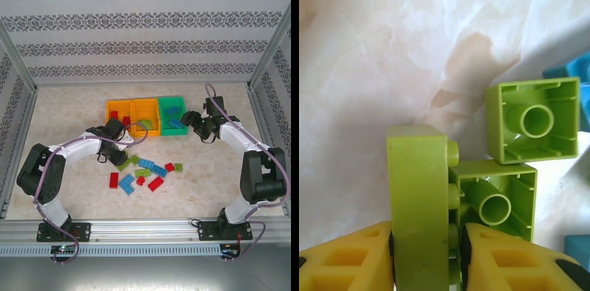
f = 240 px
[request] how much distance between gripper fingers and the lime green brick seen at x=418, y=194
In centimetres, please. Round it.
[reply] Approx. 3 cm.
